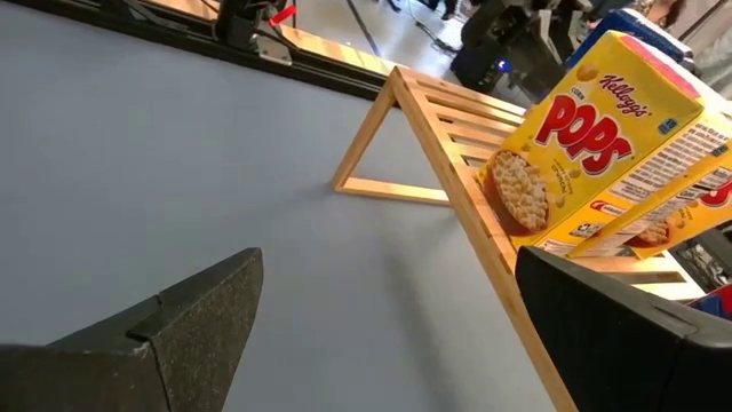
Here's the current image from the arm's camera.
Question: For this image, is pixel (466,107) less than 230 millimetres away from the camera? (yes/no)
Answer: No

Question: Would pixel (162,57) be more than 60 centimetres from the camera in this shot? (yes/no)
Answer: No

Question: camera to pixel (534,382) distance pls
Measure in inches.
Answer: 15.6 inches

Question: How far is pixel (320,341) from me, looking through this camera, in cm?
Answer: 31.7 centimetres

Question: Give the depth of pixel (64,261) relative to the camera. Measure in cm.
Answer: 26.7 centimetres

